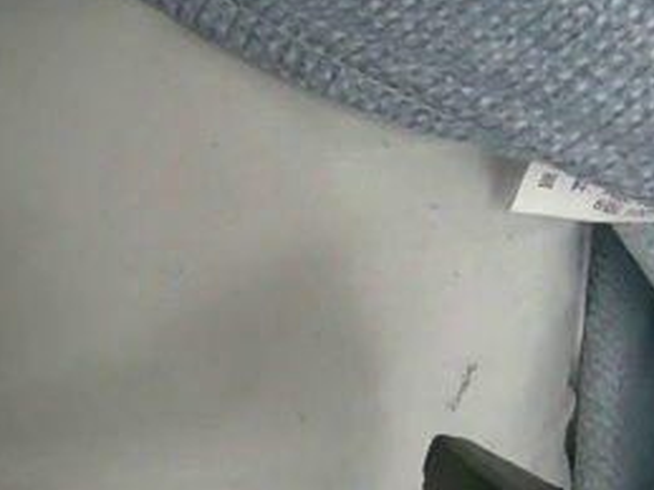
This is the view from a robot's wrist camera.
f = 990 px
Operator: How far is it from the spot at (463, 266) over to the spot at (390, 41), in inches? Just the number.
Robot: 2.0
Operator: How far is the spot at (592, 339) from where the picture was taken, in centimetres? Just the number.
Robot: 21.3
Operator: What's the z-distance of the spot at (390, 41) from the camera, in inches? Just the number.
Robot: 6.1
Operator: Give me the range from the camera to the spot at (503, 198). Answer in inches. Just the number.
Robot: 7.6
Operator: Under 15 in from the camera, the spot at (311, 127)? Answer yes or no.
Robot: yes
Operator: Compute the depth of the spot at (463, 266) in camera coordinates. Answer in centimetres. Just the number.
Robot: 19.0
